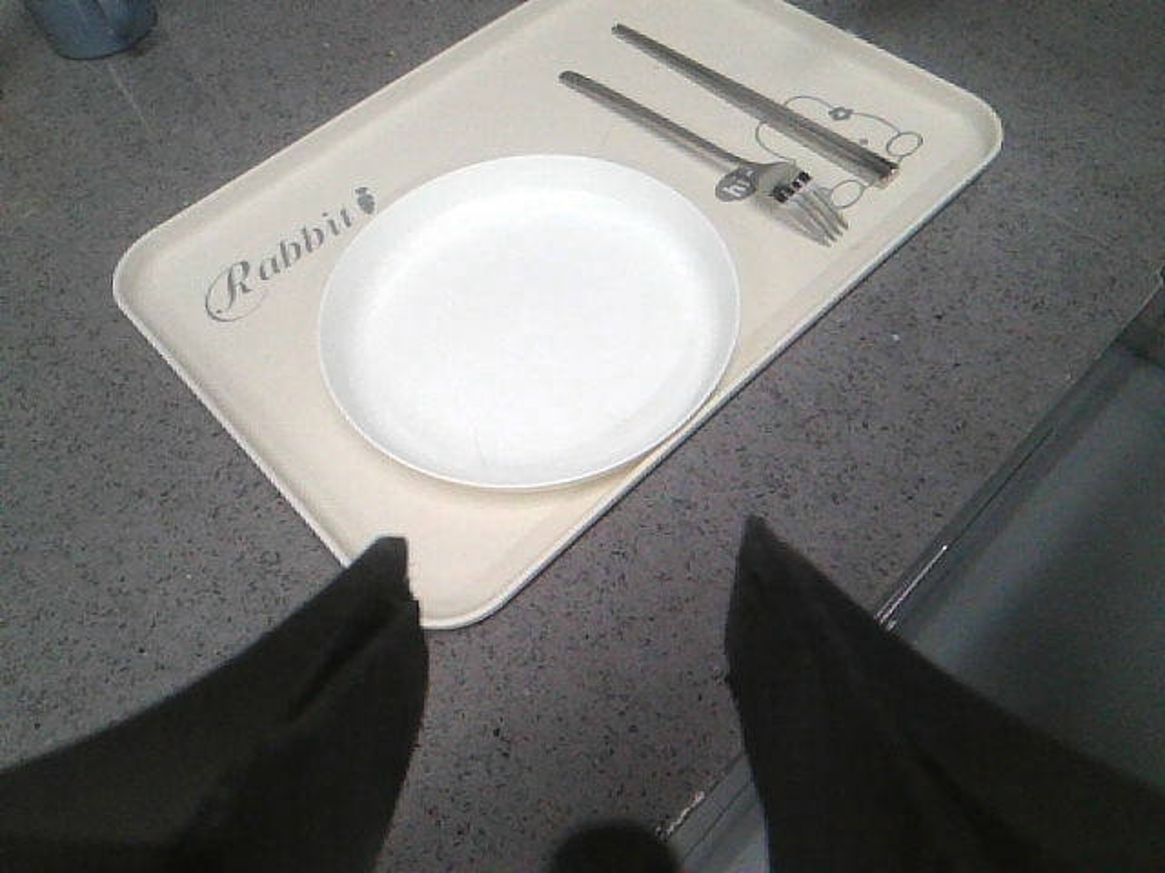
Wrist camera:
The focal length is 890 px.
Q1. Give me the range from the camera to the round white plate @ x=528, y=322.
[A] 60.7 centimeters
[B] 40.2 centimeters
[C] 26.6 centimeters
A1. [B]

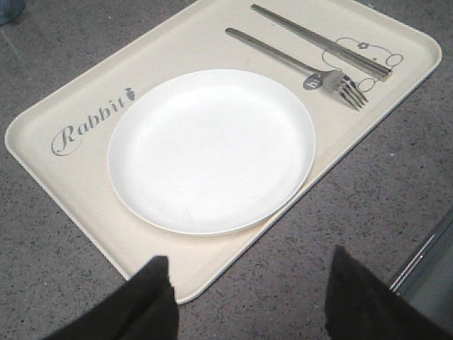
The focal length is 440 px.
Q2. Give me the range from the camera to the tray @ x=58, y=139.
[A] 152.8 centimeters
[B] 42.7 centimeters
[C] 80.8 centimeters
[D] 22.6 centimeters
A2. [B]

